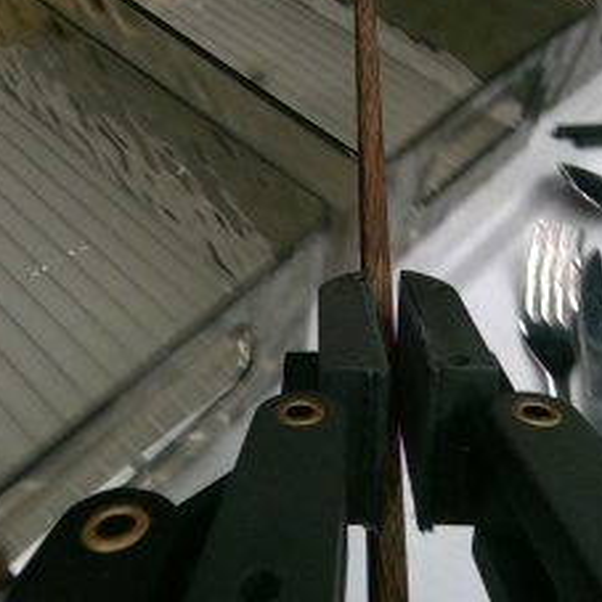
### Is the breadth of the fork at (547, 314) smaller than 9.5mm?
No.

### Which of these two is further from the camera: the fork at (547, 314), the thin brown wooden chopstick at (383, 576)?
The fork.

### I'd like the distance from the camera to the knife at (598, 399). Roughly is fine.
213mm.

